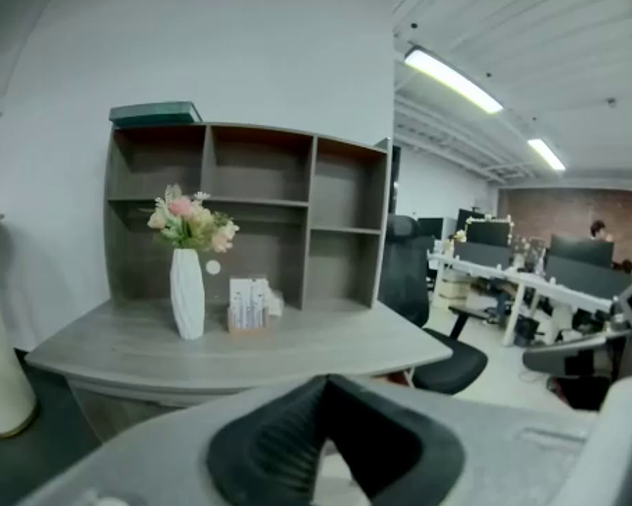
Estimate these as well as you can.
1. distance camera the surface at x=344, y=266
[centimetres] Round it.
80 cm
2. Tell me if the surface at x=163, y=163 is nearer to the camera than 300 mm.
No
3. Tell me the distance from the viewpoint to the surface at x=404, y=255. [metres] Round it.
1.20 m
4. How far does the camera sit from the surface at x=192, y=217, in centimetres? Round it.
39 cm
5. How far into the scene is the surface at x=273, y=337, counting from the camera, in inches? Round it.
19 in
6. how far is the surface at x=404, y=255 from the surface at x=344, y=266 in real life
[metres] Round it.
0.58 m
